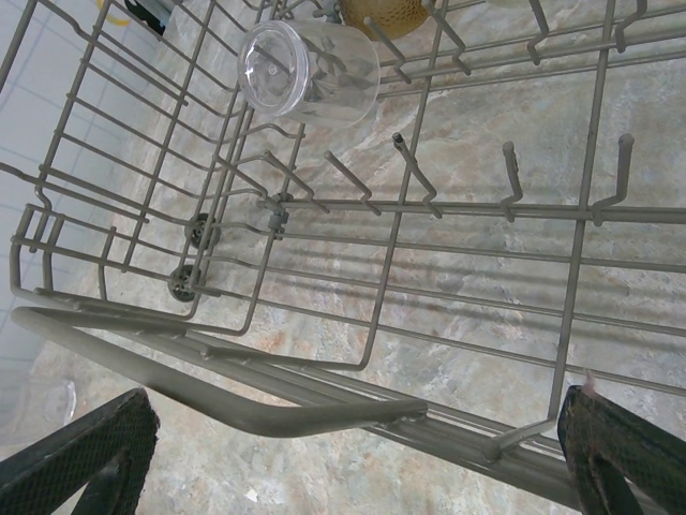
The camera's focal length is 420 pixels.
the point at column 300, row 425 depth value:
3.3 inches
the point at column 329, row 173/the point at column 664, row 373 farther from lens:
the point at column 329, row 173
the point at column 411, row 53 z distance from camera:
14.1 inches
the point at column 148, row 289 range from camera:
18.3 inches
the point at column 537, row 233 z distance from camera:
10.3 inches
